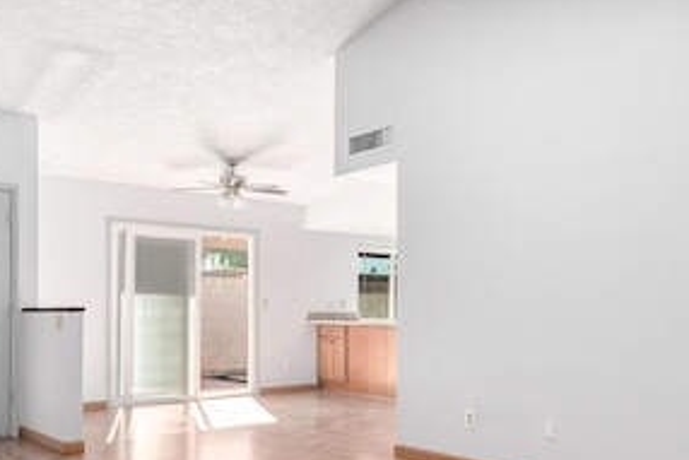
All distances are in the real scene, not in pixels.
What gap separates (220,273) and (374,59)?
593 centimetres

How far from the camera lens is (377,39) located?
19.8ft

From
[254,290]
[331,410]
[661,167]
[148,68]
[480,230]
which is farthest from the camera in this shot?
[254,290]

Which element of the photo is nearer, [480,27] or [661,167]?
[661,167]

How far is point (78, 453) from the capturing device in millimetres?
5908

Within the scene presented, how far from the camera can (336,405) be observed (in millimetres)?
8572

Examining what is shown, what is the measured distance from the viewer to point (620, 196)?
451 cm

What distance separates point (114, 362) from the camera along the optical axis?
8538mm

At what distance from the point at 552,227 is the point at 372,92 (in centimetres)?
201

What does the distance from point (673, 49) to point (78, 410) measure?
495 centimetres

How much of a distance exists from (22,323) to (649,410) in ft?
17.1

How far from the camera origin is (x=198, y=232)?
9294 mm

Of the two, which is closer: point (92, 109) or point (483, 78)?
point (483, 78)

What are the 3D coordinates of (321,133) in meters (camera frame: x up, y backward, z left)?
(1.02, -8.05, 0.23)

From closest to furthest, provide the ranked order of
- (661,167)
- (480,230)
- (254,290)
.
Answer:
(661,167), (480,230), (254,290)

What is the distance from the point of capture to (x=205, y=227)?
9.35m

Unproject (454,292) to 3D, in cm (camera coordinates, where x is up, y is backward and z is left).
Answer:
(-46, -542, -80)

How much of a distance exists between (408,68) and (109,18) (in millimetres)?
2182

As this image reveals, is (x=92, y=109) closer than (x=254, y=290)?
Yes

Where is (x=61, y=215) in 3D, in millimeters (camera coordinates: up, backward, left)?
(152, -8366, 3089)

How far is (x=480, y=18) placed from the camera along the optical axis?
17.5 ft

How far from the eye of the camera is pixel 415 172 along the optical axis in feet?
18.8

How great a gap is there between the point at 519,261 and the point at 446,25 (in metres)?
1.84
